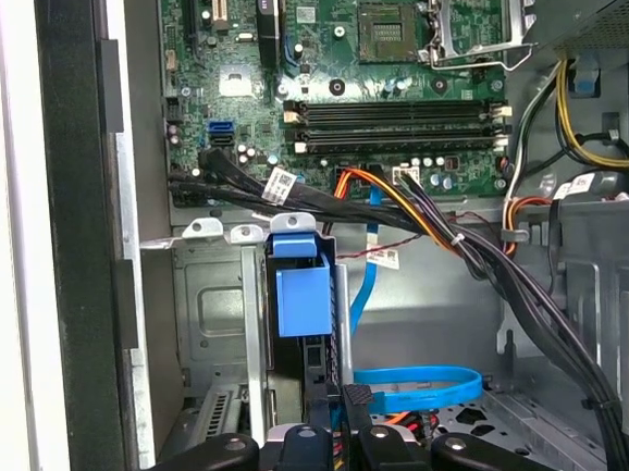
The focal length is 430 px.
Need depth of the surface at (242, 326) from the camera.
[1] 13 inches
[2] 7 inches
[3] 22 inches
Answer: [1]
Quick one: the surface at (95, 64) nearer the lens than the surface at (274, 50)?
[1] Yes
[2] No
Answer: [1]
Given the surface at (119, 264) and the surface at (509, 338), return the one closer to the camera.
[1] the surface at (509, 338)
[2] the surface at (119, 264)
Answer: [2]
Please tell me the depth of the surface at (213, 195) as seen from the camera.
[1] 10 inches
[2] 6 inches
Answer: [1]
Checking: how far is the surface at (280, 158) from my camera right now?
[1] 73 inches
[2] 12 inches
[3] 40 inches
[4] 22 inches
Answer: [2]
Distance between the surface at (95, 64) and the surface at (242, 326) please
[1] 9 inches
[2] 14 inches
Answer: [1]
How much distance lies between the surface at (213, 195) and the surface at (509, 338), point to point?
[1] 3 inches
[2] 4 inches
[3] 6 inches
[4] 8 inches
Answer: [4]
